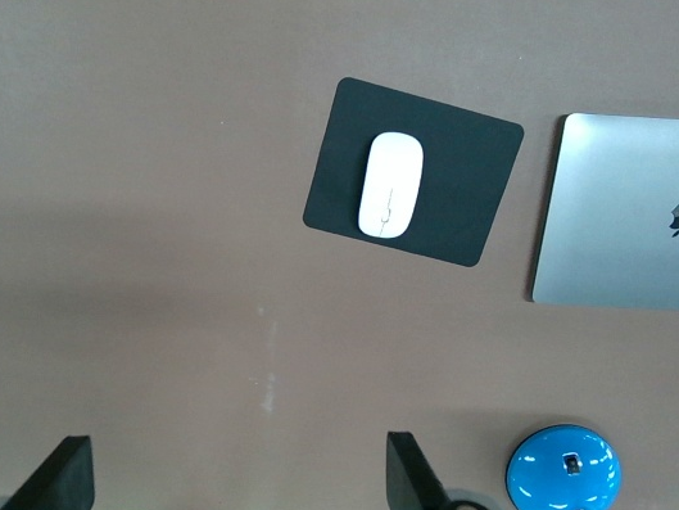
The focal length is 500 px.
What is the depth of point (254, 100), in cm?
51.9
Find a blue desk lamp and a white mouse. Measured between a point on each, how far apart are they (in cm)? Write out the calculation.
Blue desk lamp: pixel (562, 470), depth ≈ 61.2 cm
White mouse: pixel (390, 184), depth ≈ 51.9 cm
Difference in the image plane ≈ 41.6 cm
Depth difference = 61.2 - 51.9 = 9.3 cm
Total distance = √(difference in the image plane² + depth difference²) = √(41.6² + 9.3²) = 42.6 cm
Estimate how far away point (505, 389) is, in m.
0.60
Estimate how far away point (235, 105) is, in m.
0.52
